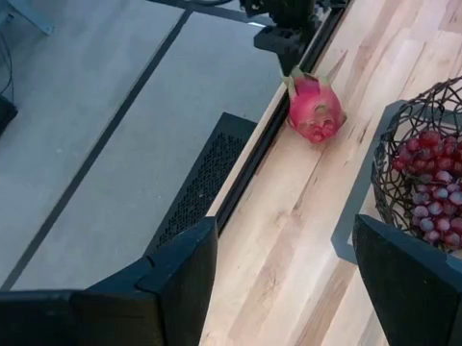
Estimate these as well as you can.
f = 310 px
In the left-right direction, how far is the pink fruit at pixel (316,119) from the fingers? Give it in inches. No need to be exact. 3 in to the right.
